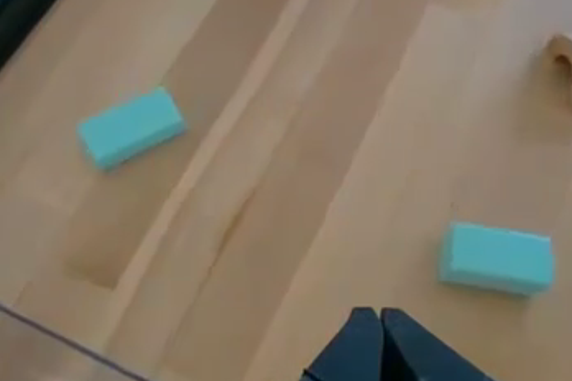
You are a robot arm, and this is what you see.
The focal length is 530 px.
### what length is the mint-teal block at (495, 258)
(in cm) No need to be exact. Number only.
7

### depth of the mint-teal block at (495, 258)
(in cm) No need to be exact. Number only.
31

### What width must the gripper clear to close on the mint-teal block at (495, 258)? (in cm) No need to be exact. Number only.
4

